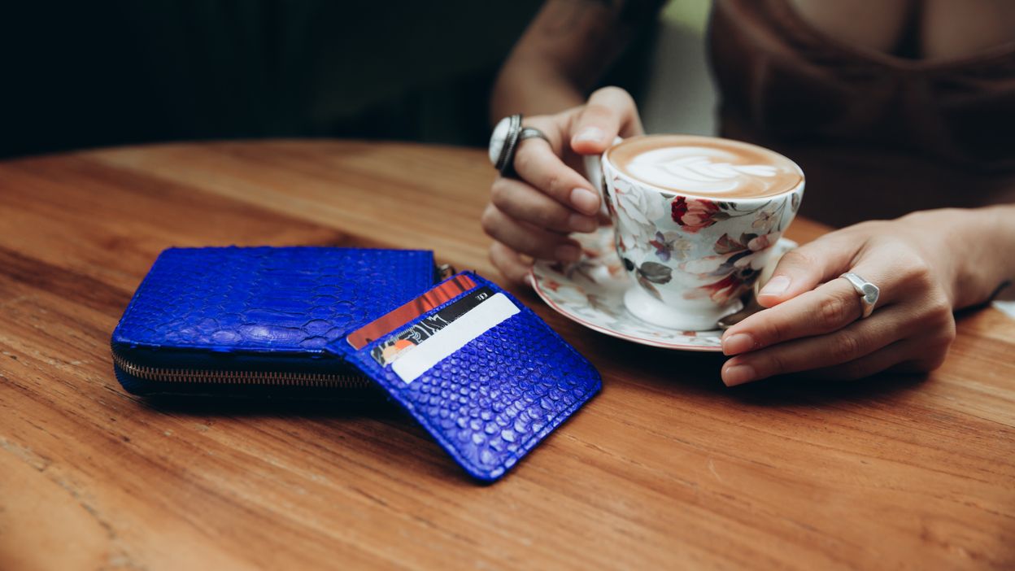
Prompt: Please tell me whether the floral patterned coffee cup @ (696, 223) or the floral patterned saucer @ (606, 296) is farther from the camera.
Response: The floral patterned saucer sits farther back.

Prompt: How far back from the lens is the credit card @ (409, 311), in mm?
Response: Roughly 425 mm from the viewpoint.

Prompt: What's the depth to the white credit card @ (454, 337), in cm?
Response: 42.3 cm.

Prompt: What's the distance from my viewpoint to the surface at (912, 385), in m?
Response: Maybe 0.470 m.

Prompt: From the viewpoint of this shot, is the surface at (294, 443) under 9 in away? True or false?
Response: False.

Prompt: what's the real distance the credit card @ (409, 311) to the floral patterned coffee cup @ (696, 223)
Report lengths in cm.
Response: approx 15.2 cm

